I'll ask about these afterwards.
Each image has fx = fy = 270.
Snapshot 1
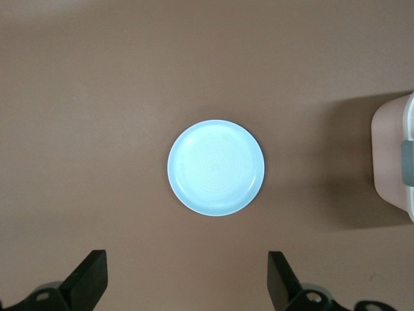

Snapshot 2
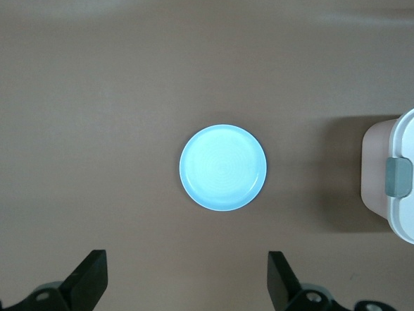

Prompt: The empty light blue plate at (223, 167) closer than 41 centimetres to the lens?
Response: No.

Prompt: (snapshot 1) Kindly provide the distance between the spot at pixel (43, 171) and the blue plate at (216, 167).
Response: ~35.7 centimetres

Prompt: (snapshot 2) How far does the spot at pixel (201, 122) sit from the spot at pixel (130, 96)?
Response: About 16.5 centimetres.

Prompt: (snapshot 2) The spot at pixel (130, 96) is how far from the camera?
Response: I'd say 59.4 centimetres.

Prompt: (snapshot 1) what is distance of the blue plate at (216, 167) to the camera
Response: Depth: 53.6 centimetres.

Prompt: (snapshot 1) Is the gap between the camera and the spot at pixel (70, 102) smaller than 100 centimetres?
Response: Yes.

